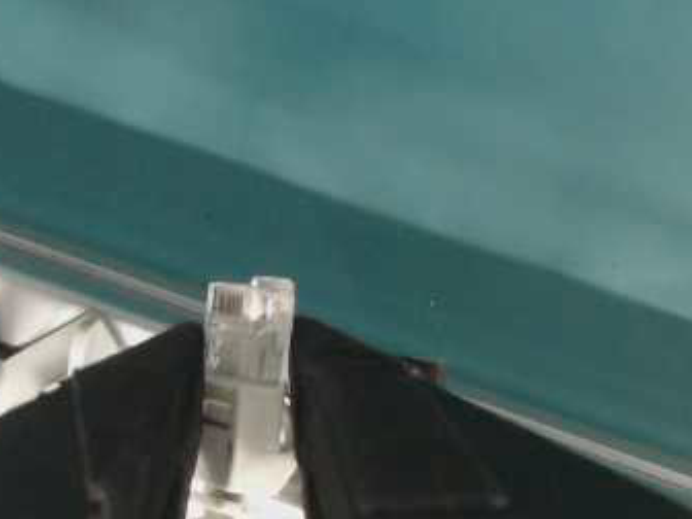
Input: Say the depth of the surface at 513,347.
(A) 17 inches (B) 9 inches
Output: (B)
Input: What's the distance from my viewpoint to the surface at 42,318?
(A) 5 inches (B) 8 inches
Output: (B)
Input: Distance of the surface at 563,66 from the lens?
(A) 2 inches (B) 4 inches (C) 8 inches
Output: (C)
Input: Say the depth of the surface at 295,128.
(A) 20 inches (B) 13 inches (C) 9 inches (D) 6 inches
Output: (C)
